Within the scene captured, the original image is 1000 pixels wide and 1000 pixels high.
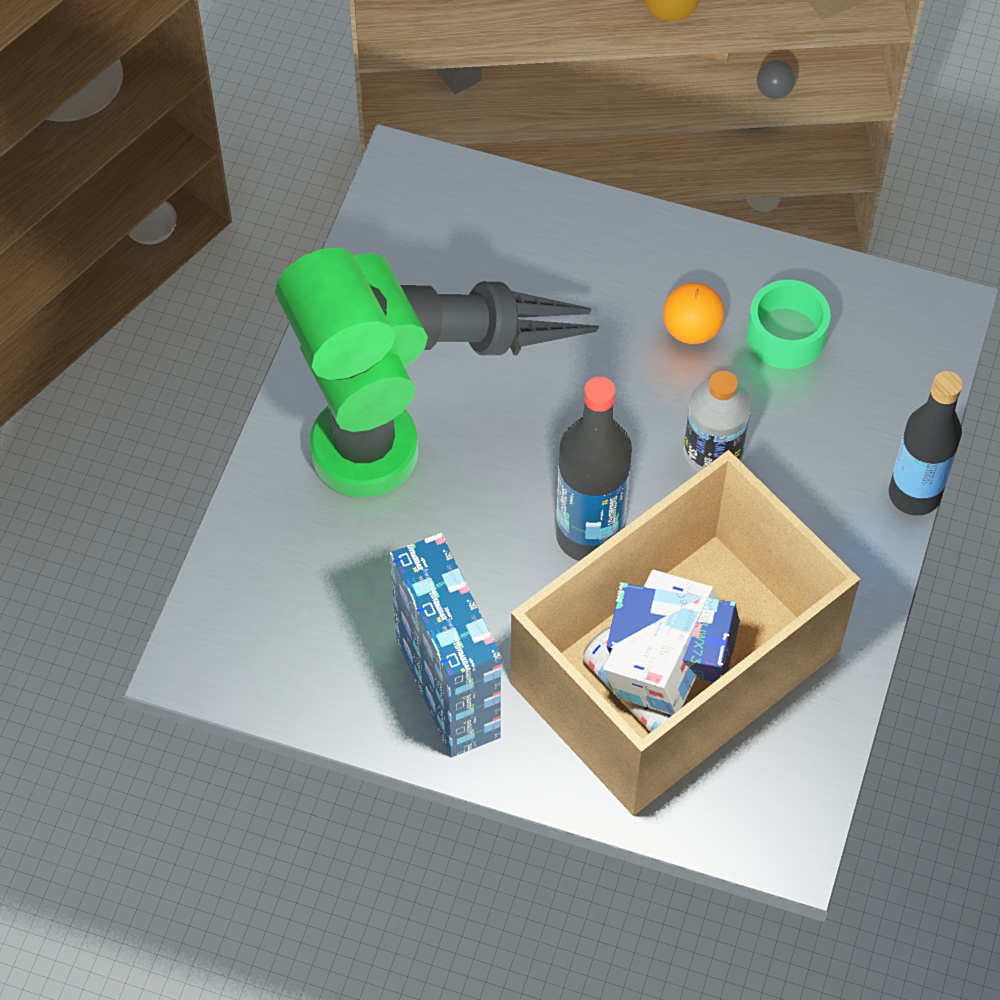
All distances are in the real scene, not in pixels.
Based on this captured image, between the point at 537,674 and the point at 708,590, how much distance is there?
19.8 cm

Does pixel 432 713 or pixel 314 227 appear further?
pixel 314 227

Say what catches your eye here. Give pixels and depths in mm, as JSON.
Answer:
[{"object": "box", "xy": [446, 644], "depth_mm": 2474}]

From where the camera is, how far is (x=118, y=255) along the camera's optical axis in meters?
3.90

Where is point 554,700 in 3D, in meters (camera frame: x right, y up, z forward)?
(0.057, -0.209, 2.583)

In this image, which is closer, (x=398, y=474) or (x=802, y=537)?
(x=802, y=537)

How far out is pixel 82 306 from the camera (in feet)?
12.65

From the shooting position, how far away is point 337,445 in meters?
2.76

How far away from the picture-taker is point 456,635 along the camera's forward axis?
2479 millimetres

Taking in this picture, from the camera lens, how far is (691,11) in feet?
11.27

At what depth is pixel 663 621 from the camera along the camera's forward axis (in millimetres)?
2567

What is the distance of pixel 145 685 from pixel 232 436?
1.11 m

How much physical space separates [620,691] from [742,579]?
23.3cm

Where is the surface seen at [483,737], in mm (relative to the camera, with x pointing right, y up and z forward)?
(-17, -251, 2622)

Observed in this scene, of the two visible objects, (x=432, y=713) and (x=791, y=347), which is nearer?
(x=432, y=713)

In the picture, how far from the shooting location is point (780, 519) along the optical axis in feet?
8.52

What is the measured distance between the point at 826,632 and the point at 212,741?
118.4 cm

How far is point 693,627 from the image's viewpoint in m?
2.56
